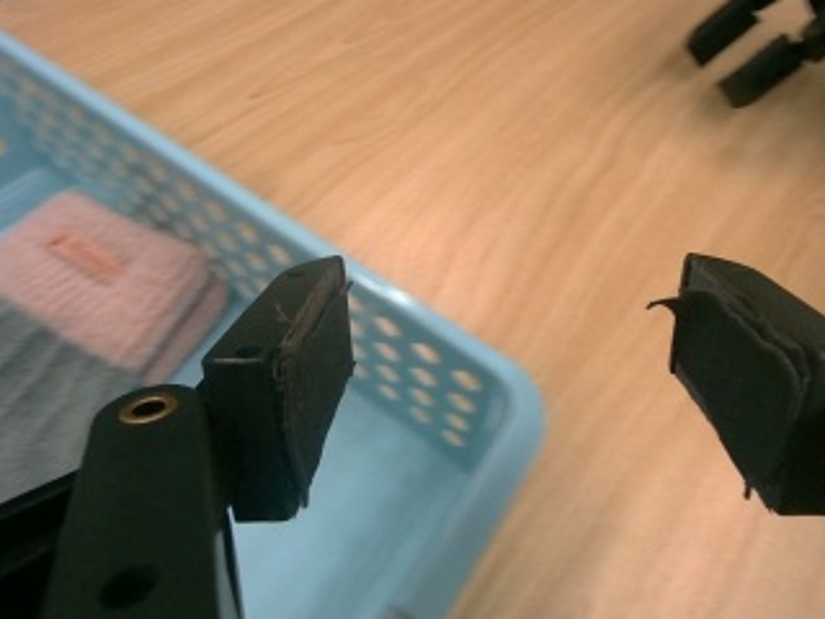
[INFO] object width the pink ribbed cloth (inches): 2.0
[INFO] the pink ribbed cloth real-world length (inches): 3.2
